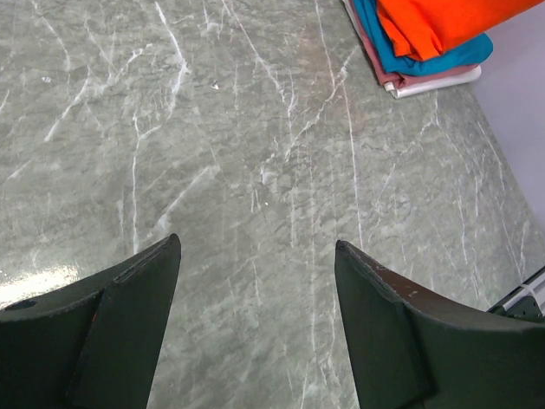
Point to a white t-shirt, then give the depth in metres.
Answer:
(437, 82), 0.627 metres

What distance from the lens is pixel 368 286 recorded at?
3.87 inches

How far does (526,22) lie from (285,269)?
2.280 ft

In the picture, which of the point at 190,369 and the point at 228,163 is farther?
the point at 228,163

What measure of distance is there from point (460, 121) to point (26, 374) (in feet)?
2.493

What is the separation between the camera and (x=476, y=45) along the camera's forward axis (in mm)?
612

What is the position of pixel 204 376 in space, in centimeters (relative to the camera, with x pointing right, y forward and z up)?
(-6.3, 31.3, -16.0)

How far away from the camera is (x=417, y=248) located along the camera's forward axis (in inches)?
19.58

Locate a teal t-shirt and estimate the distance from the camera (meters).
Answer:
(429, 64), 0.547 meters

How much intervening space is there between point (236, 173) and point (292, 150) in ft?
0.300

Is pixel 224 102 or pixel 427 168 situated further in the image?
pixel 427 168

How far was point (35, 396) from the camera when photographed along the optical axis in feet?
0.209

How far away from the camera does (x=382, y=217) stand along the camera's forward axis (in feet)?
1.583

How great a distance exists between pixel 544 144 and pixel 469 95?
0.171 metres

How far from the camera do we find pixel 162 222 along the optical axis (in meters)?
0.338

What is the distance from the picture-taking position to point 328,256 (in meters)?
0.419

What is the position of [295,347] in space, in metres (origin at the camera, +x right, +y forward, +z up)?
(0.025, 0.363, -0.153)

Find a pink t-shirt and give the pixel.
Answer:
[375,64]

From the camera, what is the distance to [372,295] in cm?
9.6

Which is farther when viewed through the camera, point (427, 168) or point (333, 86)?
point (427, 168)
